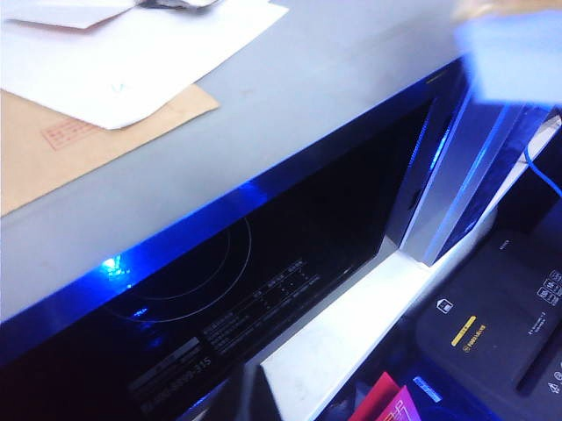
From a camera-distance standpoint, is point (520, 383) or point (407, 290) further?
point (520, 383)

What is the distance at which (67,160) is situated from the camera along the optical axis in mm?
153

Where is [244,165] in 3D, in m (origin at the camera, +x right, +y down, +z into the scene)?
(-0.017, -0.018, 0.158)

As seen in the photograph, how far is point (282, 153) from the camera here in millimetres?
163

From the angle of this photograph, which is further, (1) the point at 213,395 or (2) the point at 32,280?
(1) the point at 213,395

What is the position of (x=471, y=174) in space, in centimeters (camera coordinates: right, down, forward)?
(14.2, -2.9, 31.1)

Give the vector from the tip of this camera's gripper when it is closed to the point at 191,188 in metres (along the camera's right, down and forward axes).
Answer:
(-0.027, -0.047, 0.054)

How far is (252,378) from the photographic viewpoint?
0.09m

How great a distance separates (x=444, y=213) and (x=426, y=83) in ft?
0.57

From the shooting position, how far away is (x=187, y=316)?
346 millimetres

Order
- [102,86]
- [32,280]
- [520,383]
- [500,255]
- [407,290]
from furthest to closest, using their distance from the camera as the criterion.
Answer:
[500,255]
[520,383]
[407,290]
[102,86]
[32,280]

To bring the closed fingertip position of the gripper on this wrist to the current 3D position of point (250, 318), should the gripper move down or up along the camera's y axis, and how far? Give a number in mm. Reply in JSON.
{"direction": "down", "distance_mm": 56}

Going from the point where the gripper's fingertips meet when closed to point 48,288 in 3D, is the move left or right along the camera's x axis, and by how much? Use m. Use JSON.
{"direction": "left", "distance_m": 0.064}

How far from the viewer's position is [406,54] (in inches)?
8.37

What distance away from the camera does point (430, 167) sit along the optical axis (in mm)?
326

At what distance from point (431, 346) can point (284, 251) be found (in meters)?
0.37

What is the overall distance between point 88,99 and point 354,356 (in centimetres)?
30.6

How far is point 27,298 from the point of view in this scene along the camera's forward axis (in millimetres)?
120

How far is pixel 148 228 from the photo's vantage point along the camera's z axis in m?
0.14

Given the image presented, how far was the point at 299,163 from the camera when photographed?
172 millimetres

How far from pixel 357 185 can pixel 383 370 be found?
429 mm

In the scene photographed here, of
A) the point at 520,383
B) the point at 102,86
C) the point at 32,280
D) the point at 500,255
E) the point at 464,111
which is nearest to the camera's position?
the point at 32,280

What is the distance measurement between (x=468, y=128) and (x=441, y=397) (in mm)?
530

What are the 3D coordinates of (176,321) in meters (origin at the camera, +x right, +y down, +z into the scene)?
(-0.096, 0.095, 0.343)

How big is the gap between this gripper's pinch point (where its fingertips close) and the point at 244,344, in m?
0.25

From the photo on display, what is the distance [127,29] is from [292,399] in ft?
1.02

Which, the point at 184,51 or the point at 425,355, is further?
the point at 425,355
